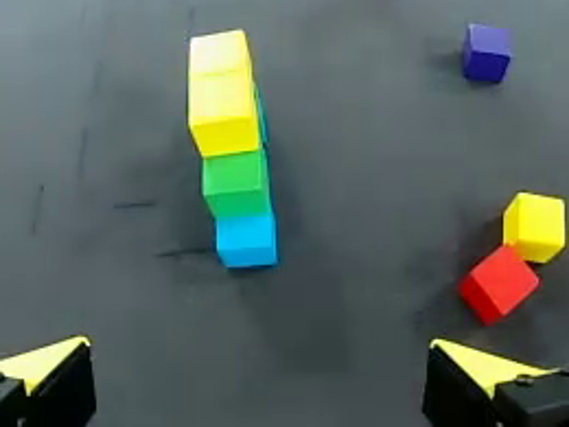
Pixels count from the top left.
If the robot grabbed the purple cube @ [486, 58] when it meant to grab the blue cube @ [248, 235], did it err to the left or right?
right
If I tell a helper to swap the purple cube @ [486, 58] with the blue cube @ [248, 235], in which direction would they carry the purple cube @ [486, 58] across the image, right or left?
left
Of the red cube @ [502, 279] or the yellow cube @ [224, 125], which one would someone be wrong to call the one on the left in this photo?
the red cube
